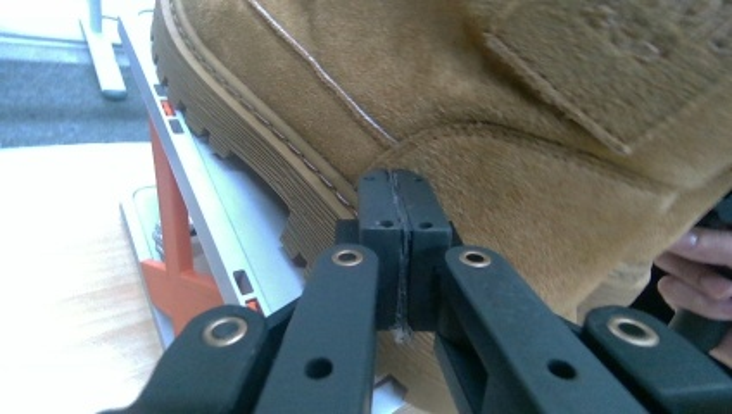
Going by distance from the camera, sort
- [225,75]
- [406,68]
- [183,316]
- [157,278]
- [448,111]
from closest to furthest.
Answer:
[448,111] → [406,68] → [225,75] → [183,316] → [157,278]

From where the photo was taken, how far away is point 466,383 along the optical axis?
7.0 cm

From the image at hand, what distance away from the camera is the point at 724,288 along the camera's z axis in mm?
211

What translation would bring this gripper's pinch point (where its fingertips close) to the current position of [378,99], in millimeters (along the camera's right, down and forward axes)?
(0, -32, 18)

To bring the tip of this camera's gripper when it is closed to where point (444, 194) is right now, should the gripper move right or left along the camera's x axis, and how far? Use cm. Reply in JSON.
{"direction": "right", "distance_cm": 1.8}

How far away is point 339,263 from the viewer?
74 millimetres

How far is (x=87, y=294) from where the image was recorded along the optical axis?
0.263 metres

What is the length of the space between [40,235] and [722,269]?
449mm

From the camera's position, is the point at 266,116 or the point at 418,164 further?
the point at 266,116

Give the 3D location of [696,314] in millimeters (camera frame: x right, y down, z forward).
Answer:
(203, 66, 228)

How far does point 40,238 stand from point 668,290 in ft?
1.423

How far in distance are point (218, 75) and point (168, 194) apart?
67mm

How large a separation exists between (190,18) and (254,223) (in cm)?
8.9

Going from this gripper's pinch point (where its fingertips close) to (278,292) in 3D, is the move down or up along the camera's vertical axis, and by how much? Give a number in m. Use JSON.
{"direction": "down", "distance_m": 0.035}

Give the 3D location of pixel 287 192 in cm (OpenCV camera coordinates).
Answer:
(-2.9, -0.5, 13.8)

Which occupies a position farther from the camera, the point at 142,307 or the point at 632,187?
the point at 142,307

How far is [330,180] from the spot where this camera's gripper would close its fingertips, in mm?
27

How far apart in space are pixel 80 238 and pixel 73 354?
3.54 inches

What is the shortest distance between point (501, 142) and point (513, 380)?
0.068 meters

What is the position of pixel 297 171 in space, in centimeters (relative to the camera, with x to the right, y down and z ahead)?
(-2.4, -1.2, 13.0)

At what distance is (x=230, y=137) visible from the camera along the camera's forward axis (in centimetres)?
15.3

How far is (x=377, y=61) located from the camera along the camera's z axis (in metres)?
0.132

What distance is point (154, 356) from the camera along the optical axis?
257 millimetres

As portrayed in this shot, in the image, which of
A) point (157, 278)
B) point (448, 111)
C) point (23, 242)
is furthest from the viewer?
point (23, 242)

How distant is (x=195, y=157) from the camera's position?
160 mm

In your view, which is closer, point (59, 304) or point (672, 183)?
point (672, 183)

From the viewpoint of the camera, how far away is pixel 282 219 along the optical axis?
16.1 centimetres
